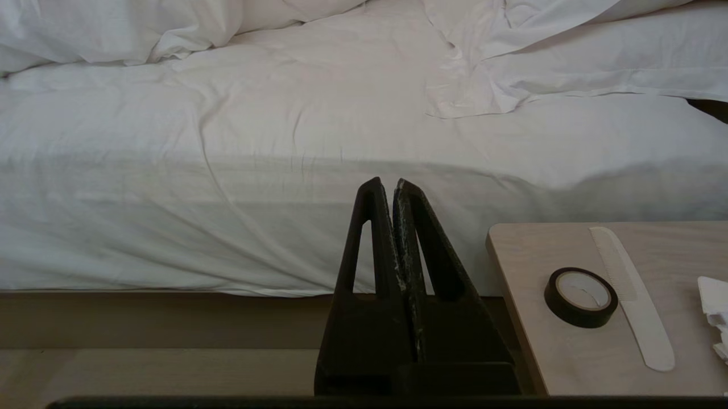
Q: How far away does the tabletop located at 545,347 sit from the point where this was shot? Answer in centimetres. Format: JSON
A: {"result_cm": 30.6}
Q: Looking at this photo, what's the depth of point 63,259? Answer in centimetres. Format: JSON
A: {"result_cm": 54.0}
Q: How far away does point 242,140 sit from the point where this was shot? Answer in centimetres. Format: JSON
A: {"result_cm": 47.1}
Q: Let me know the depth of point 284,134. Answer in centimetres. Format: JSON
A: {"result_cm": 47.2}
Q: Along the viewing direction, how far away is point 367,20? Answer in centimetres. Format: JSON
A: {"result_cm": 92.5}
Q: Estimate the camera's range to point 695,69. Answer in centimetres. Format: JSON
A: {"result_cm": 49.5}
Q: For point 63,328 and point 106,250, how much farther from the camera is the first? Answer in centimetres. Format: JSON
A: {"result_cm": 26.8}
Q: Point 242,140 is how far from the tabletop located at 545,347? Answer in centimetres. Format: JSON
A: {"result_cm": 40.4}
